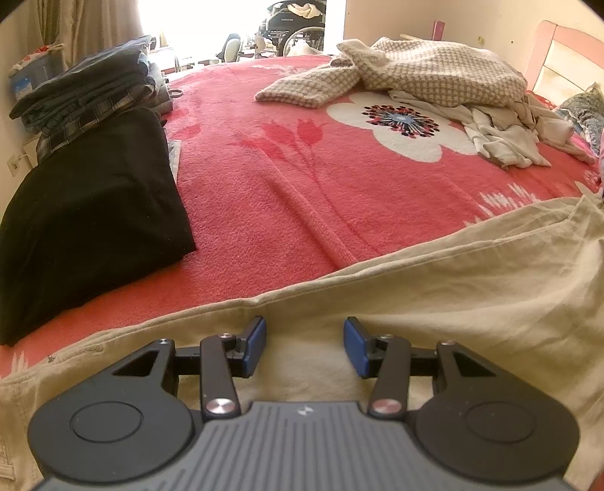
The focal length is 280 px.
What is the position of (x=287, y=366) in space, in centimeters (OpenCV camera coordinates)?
(-0.9, 5.4, 13.5)

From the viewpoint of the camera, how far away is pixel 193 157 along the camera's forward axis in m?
0.276

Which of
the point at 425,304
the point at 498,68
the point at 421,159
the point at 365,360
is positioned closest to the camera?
the point at 365,360

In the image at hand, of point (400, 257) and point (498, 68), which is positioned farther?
point (498, 68)

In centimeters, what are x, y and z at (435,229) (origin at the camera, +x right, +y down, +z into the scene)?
(11.0, -2.5, 22.2)

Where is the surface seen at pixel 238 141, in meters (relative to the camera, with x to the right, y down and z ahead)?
(-0.077, -0.135, 0.302)

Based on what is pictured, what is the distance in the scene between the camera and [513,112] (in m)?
0.380

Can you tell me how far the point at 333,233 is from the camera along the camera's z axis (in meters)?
0.205

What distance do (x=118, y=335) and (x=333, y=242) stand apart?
5.87 inches

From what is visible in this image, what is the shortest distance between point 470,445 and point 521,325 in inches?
5.05

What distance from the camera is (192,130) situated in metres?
0.326

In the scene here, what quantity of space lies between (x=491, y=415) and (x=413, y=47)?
0.763 meters

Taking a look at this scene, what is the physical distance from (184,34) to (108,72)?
82.83 inches

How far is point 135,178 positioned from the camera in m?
0.190

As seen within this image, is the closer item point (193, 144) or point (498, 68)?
point (193, 144)

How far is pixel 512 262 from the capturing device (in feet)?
0.553

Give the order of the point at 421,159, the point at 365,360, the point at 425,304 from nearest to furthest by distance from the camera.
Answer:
the point at 365,360, the point at 425,304, the point at 421,159

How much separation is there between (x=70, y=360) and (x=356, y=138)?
348 millimetres

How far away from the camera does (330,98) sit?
15.82 inches

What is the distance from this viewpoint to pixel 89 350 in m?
0.112

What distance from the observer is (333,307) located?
149 mm

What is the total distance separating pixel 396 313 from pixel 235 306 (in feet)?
0.289
